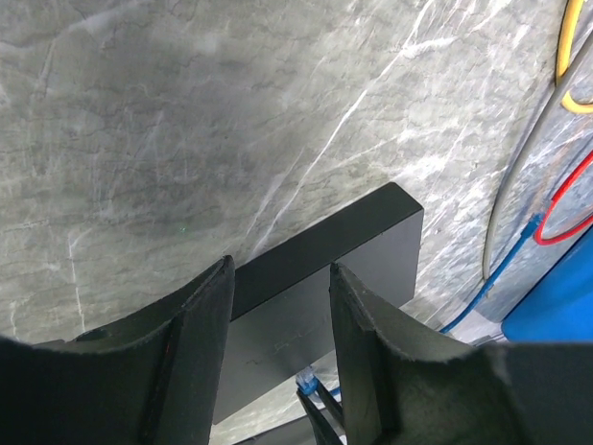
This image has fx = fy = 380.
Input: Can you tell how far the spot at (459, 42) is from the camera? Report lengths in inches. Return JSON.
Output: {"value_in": 6.6}
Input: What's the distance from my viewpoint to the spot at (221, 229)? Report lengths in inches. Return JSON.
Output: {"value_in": 6.6}
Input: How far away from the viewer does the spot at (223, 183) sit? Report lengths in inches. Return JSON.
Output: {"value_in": 6.0}
